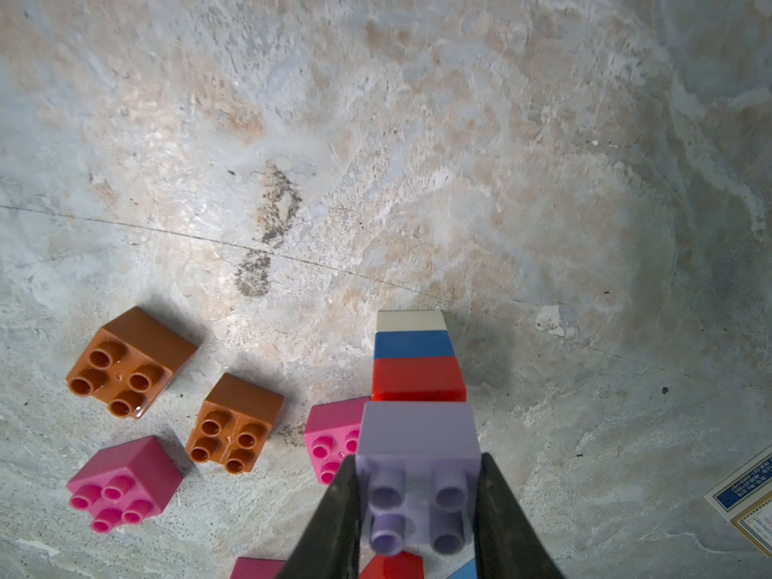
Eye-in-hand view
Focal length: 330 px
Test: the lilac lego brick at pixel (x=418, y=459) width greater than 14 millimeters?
yes
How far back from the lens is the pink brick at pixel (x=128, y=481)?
155 millimeters
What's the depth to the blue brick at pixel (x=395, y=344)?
131 millimeters
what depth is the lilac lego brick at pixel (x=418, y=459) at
80 millimeters
